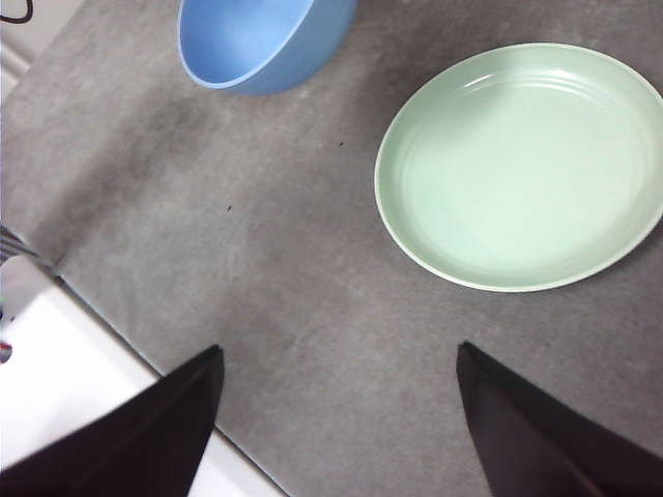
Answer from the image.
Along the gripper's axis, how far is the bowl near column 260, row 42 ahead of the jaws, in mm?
294 mm.
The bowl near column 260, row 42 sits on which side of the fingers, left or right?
Left.
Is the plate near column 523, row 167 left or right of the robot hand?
Right.
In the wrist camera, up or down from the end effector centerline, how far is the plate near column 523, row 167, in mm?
2 mm up.
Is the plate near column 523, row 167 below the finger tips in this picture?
No.
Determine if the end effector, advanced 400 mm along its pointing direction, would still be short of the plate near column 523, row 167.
No.
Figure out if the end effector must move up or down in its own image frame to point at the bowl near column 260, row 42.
Up.
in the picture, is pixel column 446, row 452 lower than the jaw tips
Yes.
